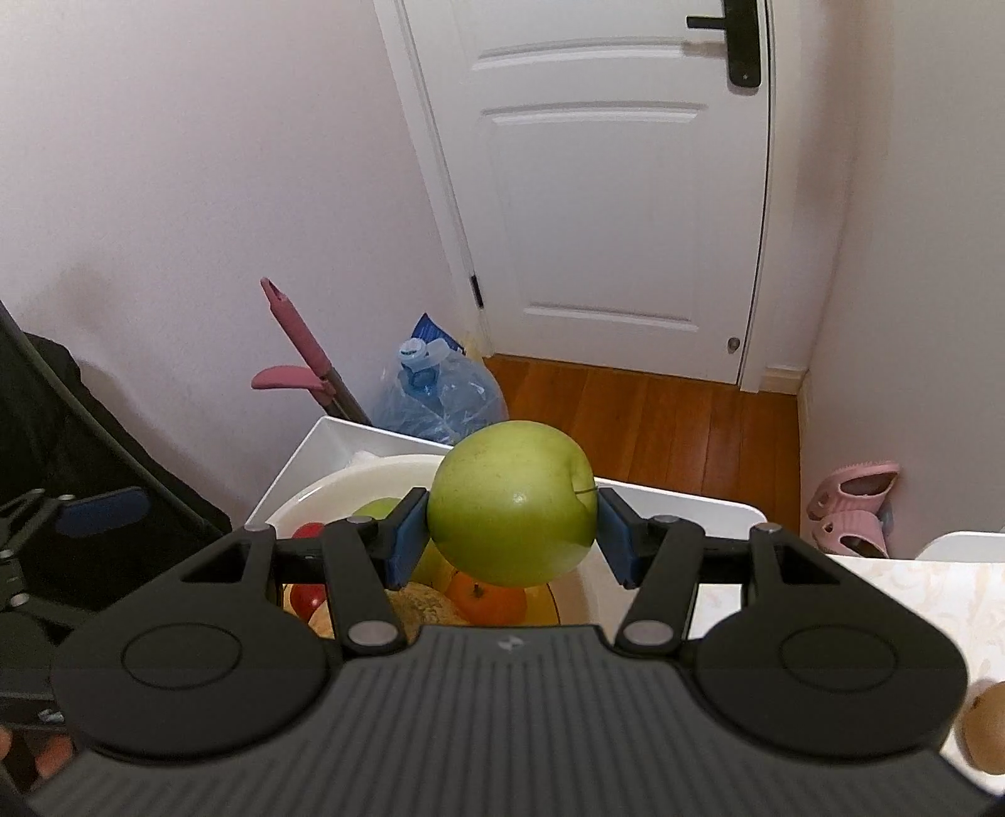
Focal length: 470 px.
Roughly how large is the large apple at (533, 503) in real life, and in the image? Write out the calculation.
Real size ≈ 4.5 cm
Edge pixels: (428, 503), (596, 503)
Apparent size = 596 - 428 = 168 px
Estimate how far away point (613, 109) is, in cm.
83.8
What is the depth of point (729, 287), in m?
1.038
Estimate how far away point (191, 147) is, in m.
0.528
